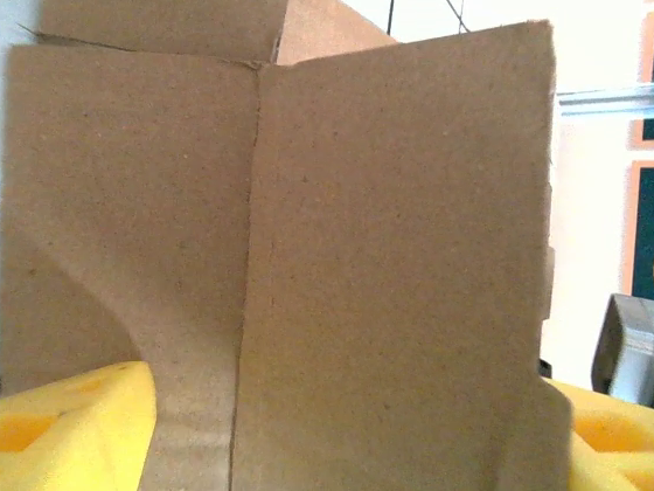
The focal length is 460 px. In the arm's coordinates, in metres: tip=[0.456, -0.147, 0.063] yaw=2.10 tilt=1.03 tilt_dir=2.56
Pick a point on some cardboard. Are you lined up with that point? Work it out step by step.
Cardboard: at (399, 203)
Going straight down, the gripper lands at: (309, 386)
Offset right in the picture ≈ -0.001 m
Offset up in the picture ≈ 0.038 m
Picture right, in the arm's axes = (cos(yaw), sin(yaw)) = (cos(2.10), sin(2.10)) = (-0.505, 0.863)
Picture up, in the arm's axes = (-sin(yaw), cos(yaw)) = (-0.863, -0.505)
Move = offset right · picture right + offset up · picture up = -0.001 · (-0.505, 0.863) + 0.038 · (-0.863, -0.505) = (-0.032, -0.020) m
New position = tip + move = (0.456, -0.147) + (-0.032, -0.020) = (0.424, -0.167) m
Length of the move = √((-0.032)² + (-0.020)²) = 0.038 m
Lined up (within 0.02 m)? 0.038 ≥ 0.02, so no
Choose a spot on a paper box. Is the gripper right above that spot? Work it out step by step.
Paper box: at (311, 237)
Going straight down, the gripper lands at: (309, 386)
Offset right in the picture ≈ -0.002 m
Offset up in the picture ≈ 0.031 m
Picture right, in the arm's axes = (cos(yaw), sin(yaw)) = (cos(2.10), sin(2.10)) = (-0.505, 0.863)
Picture up, in the arm's axes = (-sin(yaw), cos(yaw)) = (-0.863, -0.505)
Move = offset right · picture right + offset up · picture up = -0.002 · (-0.505, 0.863) + 0.031 · (-0.863, -0.505) = (-0.026, -0.017) m
New position = tip + move = (0.456, -0.147) + (-0.026, -0.017) = (0.430, -0.164) m
Length of the move = √((-0.026)² + (-0.017)²) = 0.031 m
Lined up (within 0.02 m)? 0.031 ≥ 0.02, so no
